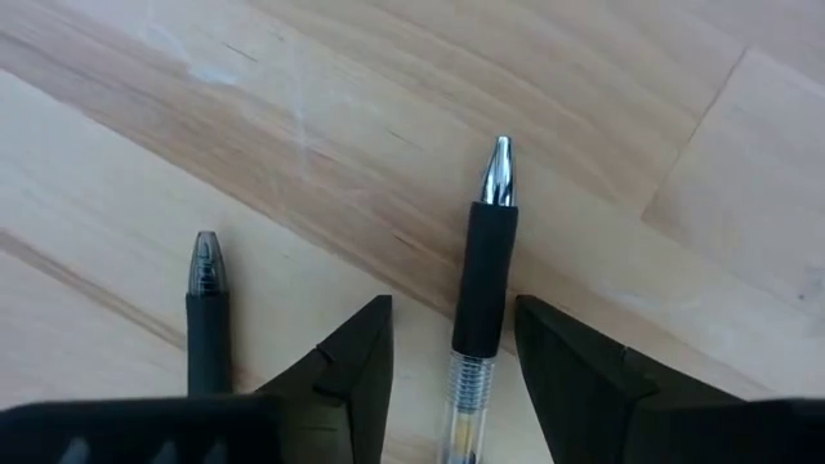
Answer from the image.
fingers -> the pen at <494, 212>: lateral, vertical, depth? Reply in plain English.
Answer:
Expressed in the hand's own frame, the displacement to the pen at <494, 212> is 0.3 in right, 1.1 in up and 0.1 in back.
